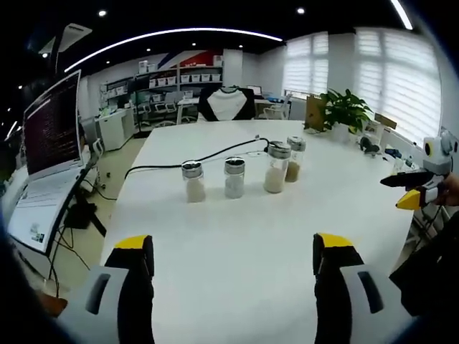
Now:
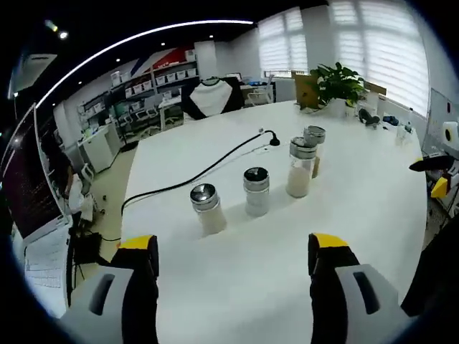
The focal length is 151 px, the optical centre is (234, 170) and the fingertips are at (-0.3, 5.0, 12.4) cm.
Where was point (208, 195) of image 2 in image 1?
[195, 167]
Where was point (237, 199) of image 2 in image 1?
[220, 184]
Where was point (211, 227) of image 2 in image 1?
[193, 197]
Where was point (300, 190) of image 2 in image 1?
[274, 187]
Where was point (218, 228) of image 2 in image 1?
[198, 199]
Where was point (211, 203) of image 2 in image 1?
[196, 173]
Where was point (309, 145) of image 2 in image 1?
[285, 147]
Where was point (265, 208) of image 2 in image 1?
[239, 192]
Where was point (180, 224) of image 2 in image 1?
[170, 193]
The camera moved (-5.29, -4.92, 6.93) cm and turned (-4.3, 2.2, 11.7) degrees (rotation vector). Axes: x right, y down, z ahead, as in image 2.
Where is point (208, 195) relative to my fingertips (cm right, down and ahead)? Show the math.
Same point in image 1: (195, 167)
Lens distortion: small
Corrected for the turn = (195, 167) rotated by (4.3, -2.2, -11.7) degrees = (188, 164)
Shift in y = 164 - 195 = -31 px
Pixels from centre = 164 - 170 = -6 px
Depth = (focal length * move down - pixels from centre * move ahead) / shift = (151 * (-4.92) - (-6) * 6.93) / (-31) = (-742.92 - (-41.58)) / (-31) = -701.34 / (-31) = 22.6 cm
Right of the camera = (x - centre x) * depth / focal length = (208 - 234) * 22.6 / 151 = -3.9 cm
Down from the camera = (y - centre y) * depth / focal length = (195 - 170) * 22.6 / 151 = 3.7 cm
From the fingertips = (right, down, depth) - fingertips = (-3.9, 3.7, 22.6) - (-0.3, 5.0, 12.4) = (-3.6, -1.3, 10.2) cm
Would the fingertips close on that exact spot? no
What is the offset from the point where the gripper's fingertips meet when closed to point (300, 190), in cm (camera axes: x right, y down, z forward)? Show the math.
Same point in image 1: (274, 187)
Lens distortion: too large to triangulate
Depth by eye: about 29.8 cm
Right of the camera: about 14.0 cm
Down from the camera: about 4.3 cm
From the fingertips = (right, down, depth) - fingertips = (14.0, 4.3, 29.8) - (-0.3, 5.0, 12.4) = (14.3, -0.7, 17.4) cm
Would the fingertips close on that exact spot? no
